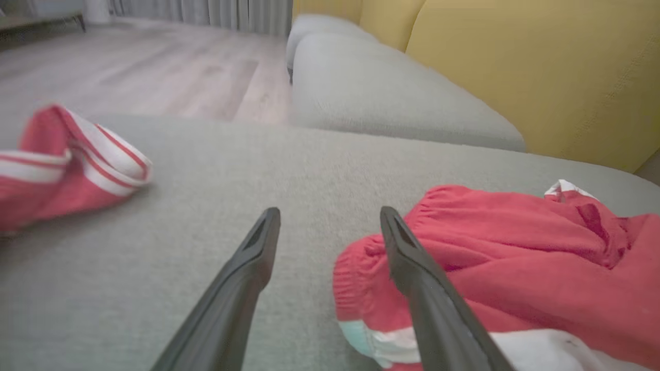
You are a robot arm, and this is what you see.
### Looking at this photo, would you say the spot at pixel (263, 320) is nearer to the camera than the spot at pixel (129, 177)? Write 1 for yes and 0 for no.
1

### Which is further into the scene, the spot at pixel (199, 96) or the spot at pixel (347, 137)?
the spot at pixel (199, 96)

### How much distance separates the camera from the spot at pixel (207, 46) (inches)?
about 83.3 inches

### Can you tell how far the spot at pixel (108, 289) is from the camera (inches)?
about 5.5 inches

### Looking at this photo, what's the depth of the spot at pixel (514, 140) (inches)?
about 23.5 inches

